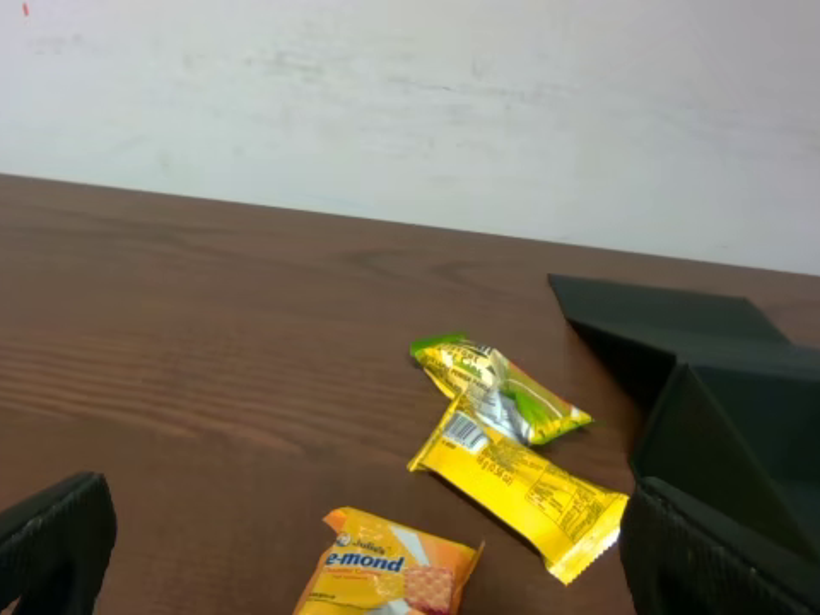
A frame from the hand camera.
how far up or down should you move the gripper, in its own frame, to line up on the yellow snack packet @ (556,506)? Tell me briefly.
Move 13.5 cm down.
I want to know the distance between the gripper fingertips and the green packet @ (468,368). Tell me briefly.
Around 28.0 cm, I'd say.
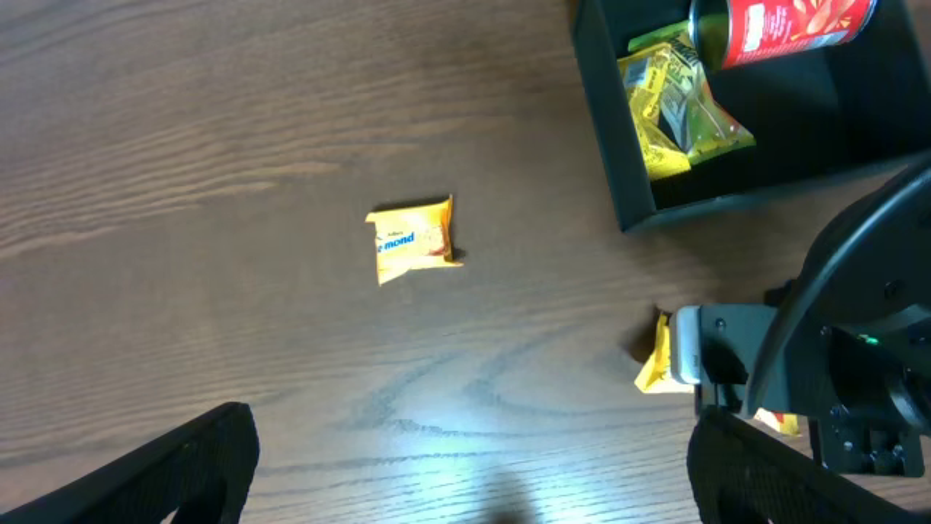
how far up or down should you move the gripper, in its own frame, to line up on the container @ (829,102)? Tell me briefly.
Move 2.1 cm up.
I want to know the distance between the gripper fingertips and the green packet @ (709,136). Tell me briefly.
Around 34.7 cm, I'd say.
